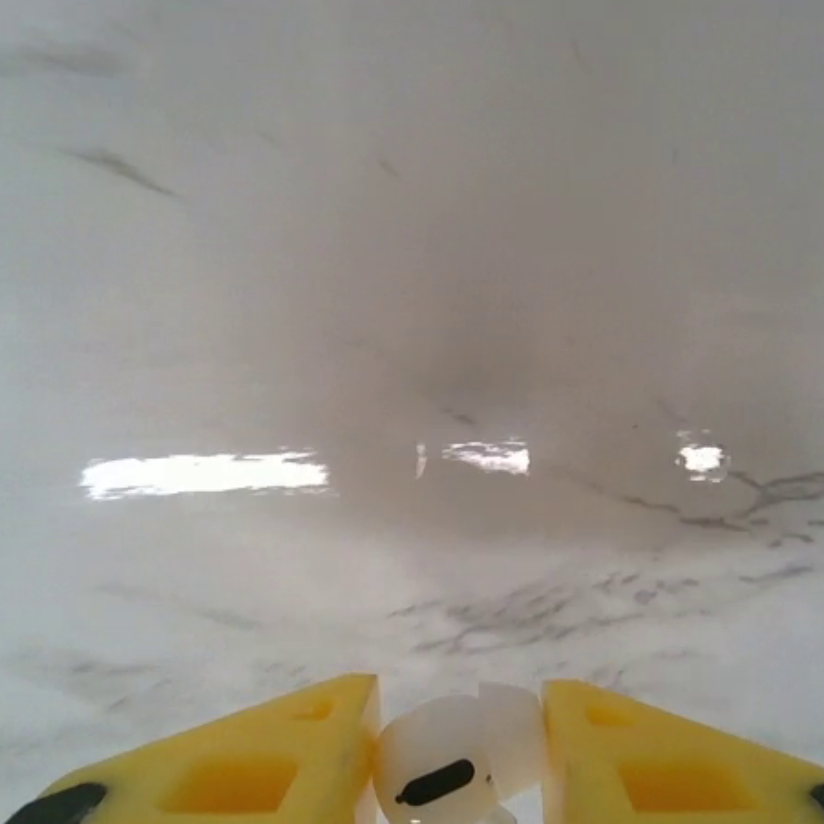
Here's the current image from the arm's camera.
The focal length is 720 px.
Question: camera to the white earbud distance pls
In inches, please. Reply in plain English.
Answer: It's 3.3 inches away.

